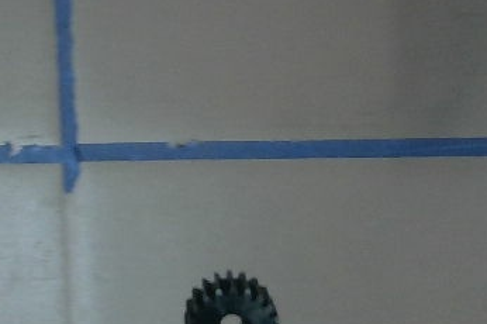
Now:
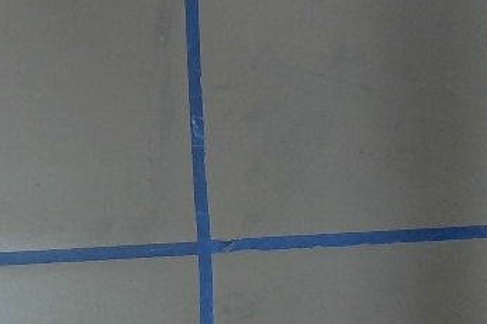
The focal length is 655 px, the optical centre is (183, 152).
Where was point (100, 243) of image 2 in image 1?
[381, 133]
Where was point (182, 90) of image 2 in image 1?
out of view
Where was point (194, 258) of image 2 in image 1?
out of view
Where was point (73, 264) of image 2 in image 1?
[342, 160]
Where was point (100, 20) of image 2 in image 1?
out of view
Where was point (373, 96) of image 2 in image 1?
out of view
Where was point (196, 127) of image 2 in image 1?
out of view
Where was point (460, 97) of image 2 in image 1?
out of view
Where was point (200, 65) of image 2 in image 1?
out of view
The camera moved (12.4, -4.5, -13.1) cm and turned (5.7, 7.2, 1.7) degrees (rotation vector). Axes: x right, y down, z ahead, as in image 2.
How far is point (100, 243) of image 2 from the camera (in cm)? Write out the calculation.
Same point in image 1: (381, 133)
Lens distortion: small
With the camera's turn undone = (381, 133) rotated by (-5.7, -7.2, -1.7) degrees = (295, 193)
Disparity in x = 295 - 100 = 195 px
Pixels from centre = 295 - 183 = 112 px
Depth = (focal length · move right - pixels from centre · move ahead) / disparity = (655 · 12.4 - 112 · (-13.1)) / 195 = (8122 - (-1467.2)) / 195 = 9589.2 / 195 = 49.2 cm
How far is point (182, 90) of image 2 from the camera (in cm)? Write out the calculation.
Same point in image 1: out of view, so can't triangulate
Depth by eye ≈ 49.6 cm
